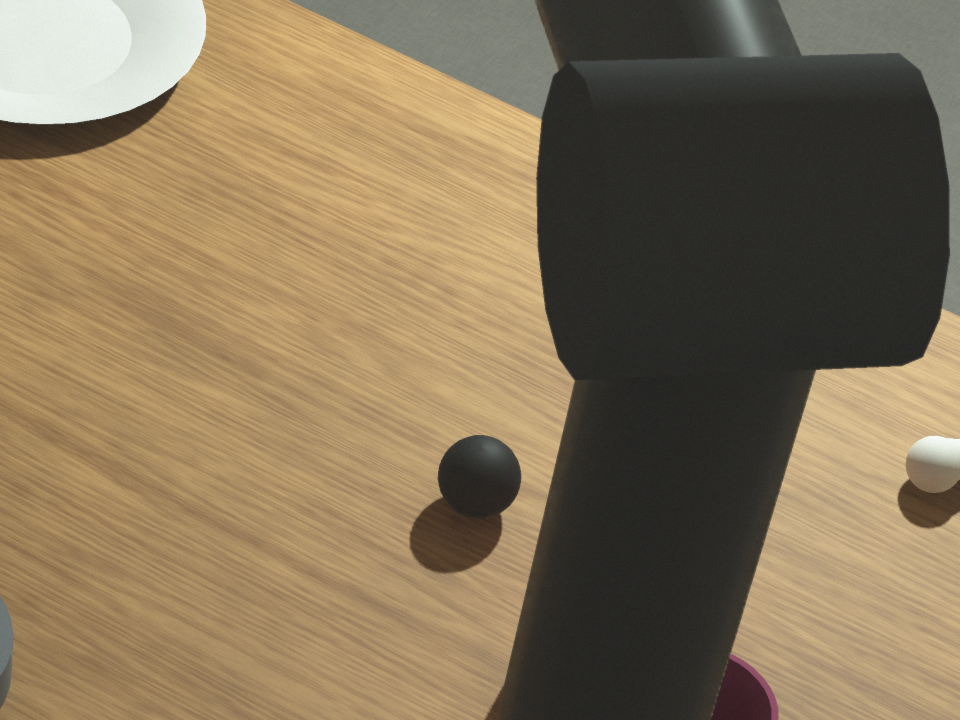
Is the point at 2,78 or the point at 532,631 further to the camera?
the point at 2,78

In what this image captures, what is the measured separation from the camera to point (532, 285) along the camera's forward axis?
206.9 centimetres

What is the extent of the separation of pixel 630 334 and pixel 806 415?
999 millimetres

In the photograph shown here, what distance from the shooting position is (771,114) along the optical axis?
103.4 centimetres

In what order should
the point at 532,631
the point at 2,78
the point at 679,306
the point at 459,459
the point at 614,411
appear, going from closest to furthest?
the point at 679,306 < the point at 614,411 < the point at 532,631 < the point at 459,459 < the point at 2,78

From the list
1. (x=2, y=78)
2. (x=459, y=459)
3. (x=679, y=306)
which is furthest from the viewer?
(x=2, y=78)

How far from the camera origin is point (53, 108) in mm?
2108

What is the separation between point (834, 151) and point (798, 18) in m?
2.507

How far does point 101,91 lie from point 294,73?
109mm

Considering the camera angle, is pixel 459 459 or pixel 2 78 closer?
pixel 459 459

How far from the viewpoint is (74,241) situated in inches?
80.87

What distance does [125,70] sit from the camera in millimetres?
2146

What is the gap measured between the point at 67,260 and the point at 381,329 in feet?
0.532

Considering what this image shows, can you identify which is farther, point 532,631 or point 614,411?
point 532,631

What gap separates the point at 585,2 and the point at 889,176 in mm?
119

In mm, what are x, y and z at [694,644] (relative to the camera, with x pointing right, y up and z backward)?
(61, -81, -1162)

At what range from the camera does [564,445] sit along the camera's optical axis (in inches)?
44.72

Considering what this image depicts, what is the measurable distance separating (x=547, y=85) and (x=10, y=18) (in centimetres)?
128.2

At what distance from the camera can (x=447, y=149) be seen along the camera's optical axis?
2.140 metres

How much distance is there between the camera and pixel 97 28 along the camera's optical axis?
85.56 inches

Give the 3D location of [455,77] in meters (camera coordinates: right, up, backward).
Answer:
(-0.021, 0.237, -3.408)

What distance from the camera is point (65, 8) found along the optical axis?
7.161 feet

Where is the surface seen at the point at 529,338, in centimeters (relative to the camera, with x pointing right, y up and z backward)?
(2.5, 1.1, -204.0)
